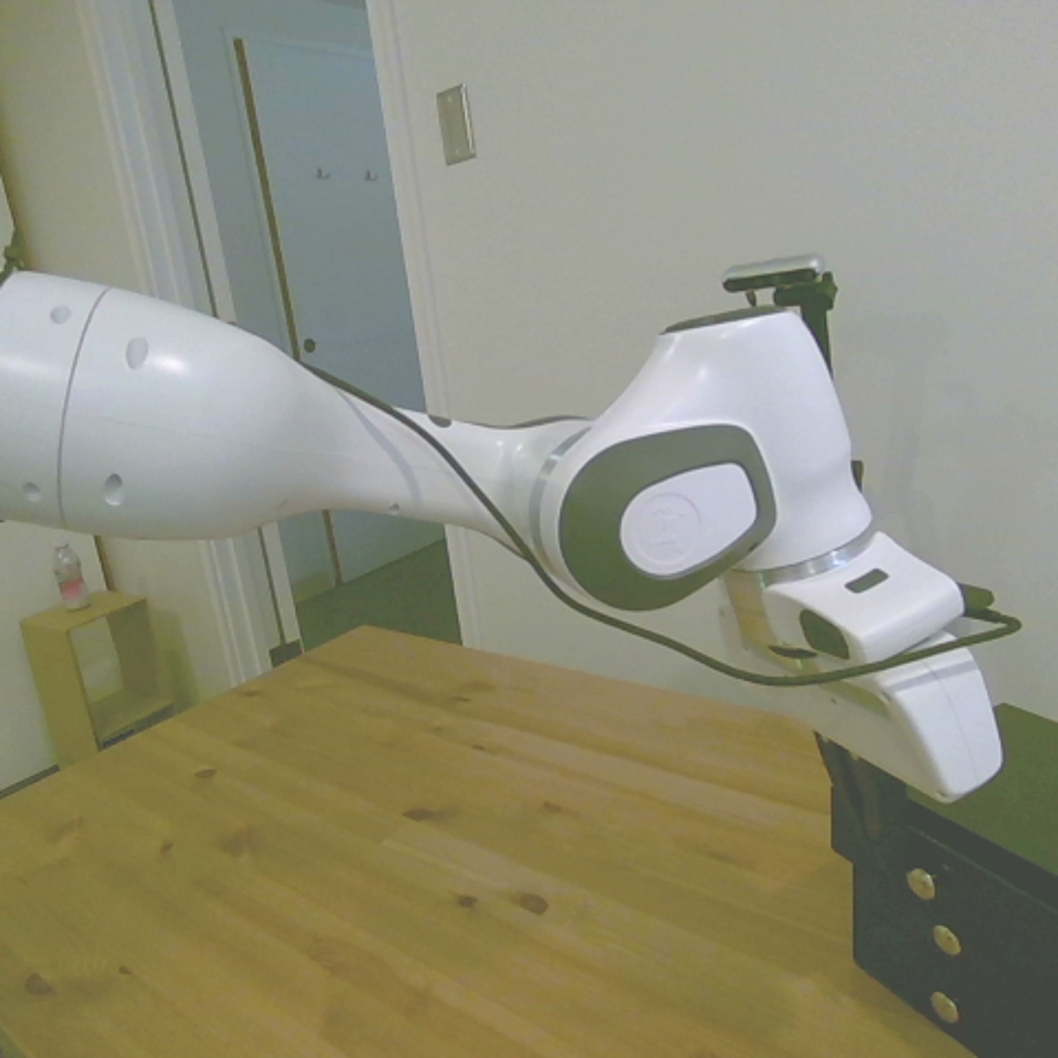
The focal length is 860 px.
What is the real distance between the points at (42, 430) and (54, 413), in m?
0.008
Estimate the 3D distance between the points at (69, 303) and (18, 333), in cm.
2.5
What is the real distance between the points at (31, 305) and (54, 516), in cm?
8.5
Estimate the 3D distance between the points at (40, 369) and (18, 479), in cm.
4.5
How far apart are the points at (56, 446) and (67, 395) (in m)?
0.020
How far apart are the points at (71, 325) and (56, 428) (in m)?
0.042
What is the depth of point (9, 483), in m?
0.342
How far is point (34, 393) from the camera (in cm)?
33.0
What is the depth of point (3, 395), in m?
0.327
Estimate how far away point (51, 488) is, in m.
0.344
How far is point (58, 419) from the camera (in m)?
0.333
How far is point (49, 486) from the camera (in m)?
0.344
